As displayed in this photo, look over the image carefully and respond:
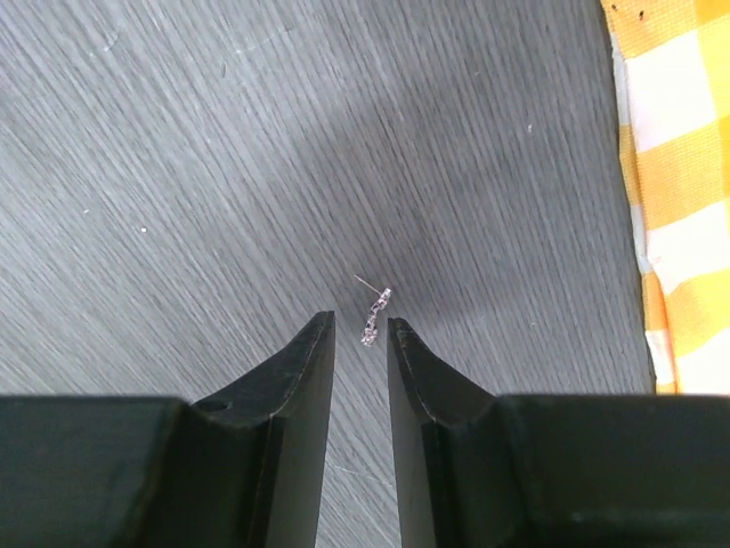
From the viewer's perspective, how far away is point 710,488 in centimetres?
3.1

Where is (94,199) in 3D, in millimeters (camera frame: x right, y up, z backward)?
(-88, 24, -143)

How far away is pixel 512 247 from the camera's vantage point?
0.489ft

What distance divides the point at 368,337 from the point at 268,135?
7.8 centimetres

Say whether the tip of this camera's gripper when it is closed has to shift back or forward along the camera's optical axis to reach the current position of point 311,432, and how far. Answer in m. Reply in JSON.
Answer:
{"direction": "back", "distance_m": 0.057}

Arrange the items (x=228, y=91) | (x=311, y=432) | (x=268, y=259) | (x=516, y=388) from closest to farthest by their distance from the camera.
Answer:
(x=311, y=432) < (x=228, y=91) < (x=268, y=259) < (x=516, y=388)

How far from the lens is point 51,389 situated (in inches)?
7.10

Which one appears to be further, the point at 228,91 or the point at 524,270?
the point at 524,270

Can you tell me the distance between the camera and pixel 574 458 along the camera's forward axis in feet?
0.10

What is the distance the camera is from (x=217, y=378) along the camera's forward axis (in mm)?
177

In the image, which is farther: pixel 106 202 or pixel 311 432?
pixel 106 202

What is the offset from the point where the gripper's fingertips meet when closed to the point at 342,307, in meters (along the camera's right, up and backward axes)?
(-0.006, 0.006, -0.011)

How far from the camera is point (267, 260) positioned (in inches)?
6.01

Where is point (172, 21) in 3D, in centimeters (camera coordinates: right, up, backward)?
(-5.2, 6.8, -12.0)

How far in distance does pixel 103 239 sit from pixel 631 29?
0.17 m

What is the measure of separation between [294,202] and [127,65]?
0.197 ft

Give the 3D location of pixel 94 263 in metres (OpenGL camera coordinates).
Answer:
(-0.095, 0.004, -0.154)

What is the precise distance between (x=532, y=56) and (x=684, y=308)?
10.0cm

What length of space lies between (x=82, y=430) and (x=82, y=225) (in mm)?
139

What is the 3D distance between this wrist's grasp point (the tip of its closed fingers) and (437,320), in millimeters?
32

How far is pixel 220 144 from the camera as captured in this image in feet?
0.44

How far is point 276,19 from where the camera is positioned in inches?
4.69

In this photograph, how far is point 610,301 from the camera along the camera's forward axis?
15.8 cm

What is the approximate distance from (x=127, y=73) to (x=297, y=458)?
11.6 centimetres

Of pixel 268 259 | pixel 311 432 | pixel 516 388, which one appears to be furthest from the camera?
pixel 516 388

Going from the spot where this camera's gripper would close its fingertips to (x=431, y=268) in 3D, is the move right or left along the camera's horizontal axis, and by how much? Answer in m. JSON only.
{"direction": "right", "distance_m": 0.025}

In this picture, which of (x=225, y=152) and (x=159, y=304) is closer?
(x=225, y=152)
